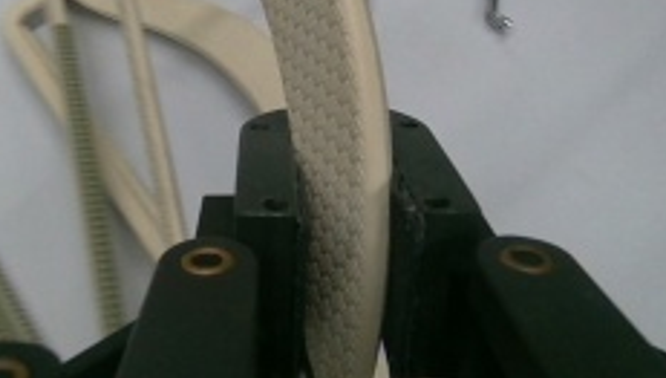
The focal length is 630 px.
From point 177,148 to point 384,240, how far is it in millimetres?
135

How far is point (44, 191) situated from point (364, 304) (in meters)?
0.15

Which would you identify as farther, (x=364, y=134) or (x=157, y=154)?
(x=157, y=154)

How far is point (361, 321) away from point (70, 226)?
13.7 centimetres

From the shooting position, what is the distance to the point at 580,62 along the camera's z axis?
0.722 ft

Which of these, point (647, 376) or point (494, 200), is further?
point (494, 200)

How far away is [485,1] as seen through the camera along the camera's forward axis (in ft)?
0.74

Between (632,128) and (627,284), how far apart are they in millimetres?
52

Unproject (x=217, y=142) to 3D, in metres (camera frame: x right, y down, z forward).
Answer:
(-0.038, -0.015, 0.200)

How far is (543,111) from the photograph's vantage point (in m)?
0.21

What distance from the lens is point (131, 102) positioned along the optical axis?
203 millimetres

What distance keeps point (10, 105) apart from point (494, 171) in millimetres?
161

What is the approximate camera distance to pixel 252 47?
0.688 ft

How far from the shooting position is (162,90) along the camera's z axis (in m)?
0.20

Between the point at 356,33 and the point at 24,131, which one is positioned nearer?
the point at 356,33

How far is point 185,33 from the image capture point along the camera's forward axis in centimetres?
21.0

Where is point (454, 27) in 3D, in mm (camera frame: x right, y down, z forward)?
(42, -57, 221)

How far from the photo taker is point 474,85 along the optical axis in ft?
0.70

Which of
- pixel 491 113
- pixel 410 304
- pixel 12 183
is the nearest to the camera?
pixel 410 304

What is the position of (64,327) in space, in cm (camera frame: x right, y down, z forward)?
(-7.8, 4.0, 17.7)

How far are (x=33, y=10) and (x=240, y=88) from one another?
0.08 meters

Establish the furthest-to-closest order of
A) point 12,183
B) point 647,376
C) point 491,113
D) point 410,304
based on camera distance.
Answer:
point 491,113
point 12,183
point 410,304
point 647,376

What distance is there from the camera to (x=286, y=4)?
7.9cm
